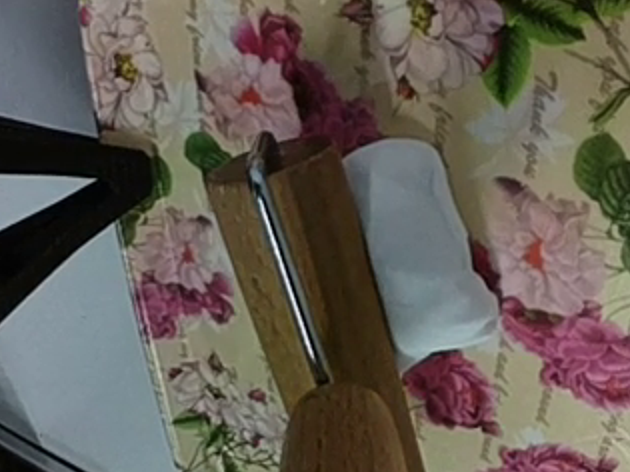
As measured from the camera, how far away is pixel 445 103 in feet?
0.482

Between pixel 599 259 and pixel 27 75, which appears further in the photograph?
pixel 27 75

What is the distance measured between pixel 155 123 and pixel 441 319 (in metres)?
0.102

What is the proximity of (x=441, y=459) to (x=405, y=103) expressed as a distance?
112mm

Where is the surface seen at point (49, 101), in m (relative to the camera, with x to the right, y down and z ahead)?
(-0.091, -0.048, 0.224)

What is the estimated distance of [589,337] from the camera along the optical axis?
154mm

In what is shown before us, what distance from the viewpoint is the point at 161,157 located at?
20.3cm

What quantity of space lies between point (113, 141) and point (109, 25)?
0.125 ft

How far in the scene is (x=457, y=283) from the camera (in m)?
0.153

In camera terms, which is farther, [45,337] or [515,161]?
[45,337]

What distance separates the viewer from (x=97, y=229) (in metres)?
0.209

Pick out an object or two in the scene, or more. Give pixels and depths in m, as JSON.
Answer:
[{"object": "dough", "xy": [425, 243], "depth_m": 0.151}, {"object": "rolling pin", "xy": [325, 333], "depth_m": 0.136}]

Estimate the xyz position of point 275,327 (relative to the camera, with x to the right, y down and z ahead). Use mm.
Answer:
(-8, 18, 140)

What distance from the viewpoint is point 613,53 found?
12.3 cm

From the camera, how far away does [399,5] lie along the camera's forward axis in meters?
0.142

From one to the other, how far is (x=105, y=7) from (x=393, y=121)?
94mm

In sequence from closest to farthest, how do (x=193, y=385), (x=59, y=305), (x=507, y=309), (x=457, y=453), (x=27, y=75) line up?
(x=507, y=309) → (x=457, y=453) → (x=27, y=75) → (x=193, y=385) → (x=59, y=305)

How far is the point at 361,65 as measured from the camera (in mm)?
154
